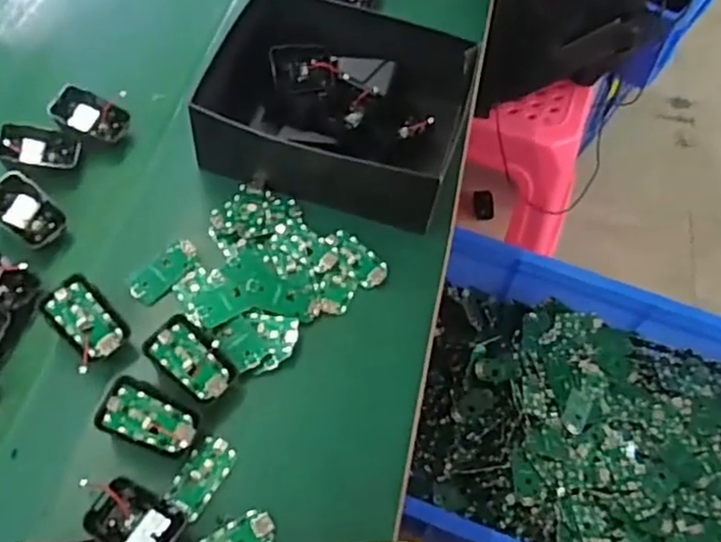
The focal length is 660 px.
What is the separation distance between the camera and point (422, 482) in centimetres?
80.6

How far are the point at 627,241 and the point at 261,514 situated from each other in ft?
4.294

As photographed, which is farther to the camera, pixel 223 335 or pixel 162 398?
pixel 223 335

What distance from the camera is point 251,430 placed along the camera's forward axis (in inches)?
20.43

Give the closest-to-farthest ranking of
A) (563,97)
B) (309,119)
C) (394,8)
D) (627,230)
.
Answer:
(309,119) → (394,8) → (563,97) → (627,230)

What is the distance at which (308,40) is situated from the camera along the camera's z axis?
68.0cm

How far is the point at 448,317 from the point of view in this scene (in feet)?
3.116

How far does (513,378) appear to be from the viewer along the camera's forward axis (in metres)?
0.862

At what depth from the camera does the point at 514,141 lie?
3.495 ft

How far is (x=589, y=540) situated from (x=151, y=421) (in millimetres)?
534

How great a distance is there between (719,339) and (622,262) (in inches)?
27.51

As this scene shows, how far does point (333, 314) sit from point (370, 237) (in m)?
0.085

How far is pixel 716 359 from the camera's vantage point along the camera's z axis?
0.908 meters

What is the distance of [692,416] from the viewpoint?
867 millimetres

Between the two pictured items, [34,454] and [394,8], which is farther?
[394,8]

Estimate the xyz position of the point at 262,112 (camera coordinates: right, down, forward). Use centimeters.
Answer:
(-10.2, -16.4, 68.3)

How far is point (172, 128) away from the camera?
68.2cm

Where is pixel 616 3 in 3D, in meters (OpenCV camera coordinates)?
(0.366, -0.383, 0.937)

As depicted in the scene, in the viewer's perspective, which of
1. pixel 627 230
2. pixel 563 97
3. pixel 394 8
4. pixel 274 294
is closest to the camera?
pixel 274 294

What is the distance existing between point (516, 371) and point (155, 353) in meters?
0.521

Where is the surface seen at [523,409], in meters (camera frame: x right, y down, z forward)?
(0.207, 0.176, 0.840)

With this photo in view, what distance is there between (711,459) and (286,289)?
0.613 m

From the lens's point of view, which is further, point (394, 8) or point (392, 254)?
point (394, 8)
